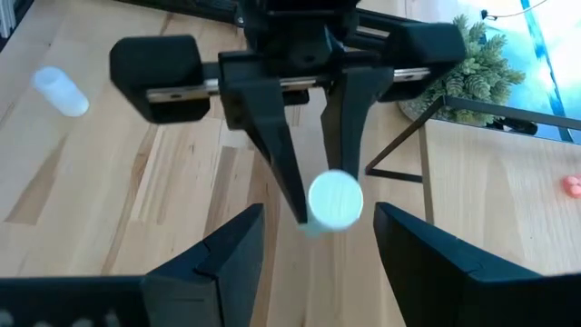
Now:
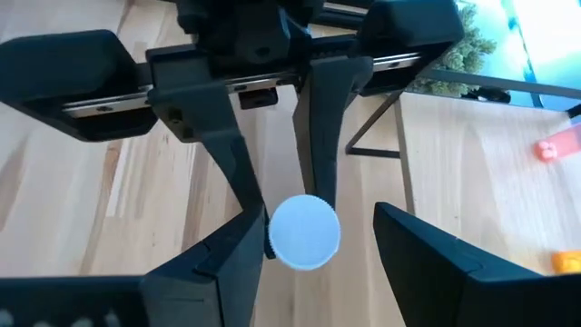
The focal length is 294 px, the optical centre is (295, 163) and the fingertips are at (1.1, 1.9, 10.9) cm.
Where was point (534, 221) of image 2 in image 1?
[560, 259]
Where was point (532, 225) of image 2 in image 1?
[558, 263]
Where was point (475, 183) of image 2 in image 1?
[498, 215]
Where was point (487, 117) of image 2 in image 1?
[513, 147]
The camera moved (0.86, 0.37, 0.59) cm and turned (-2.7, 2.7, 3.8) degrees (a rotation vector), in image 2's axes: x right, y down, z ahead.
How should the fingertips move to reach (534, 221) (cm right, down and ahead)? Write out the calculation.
Match in image 1: (560, 259)
Lens distortion: small
With the camera's turn undone = (560, 259) rotated by (2.7, -2.7, -3.8) degrees = (538, 224)
Shift in x = 538 - 534 = 4 px, too small to triangulate
Estimated depth ≈ 25.5 cm
Right of the camera ≈ 20.9 cm
Down from the camera ≈ 5.0 cm
From the fingertips = (right, down, depth) - fingertips = (20.9, 5.0, 25.5) - (1.1, 1.9, 10.9) = (19.8, 3.1, 14.6) cm
Is that point where the fingertips would close? no
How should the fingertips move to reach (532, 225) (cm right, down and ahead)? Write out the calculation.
Match in image 1: (558, 263)
Lens distortion: small
With the camera's turn undone = (558, 263) rotated by (2.7, -2.7, -3.8) degrees = (536, 228)
Shift in x = 536 - 532 = 4 px, too small to triangulate
Estimated depth ≈ 25.3 cm
Right of the camera ≈ 20.6 cm
Down from the camera ≈ 5.4 cm
From the fingertips = (right, down, depth) - fingertips = (20.6, 5.4, 25.3) - (1.1, 1.9, 10.9) = (19.5, 3.5, 14.4) cm
Is that point where the fingertips would close? no
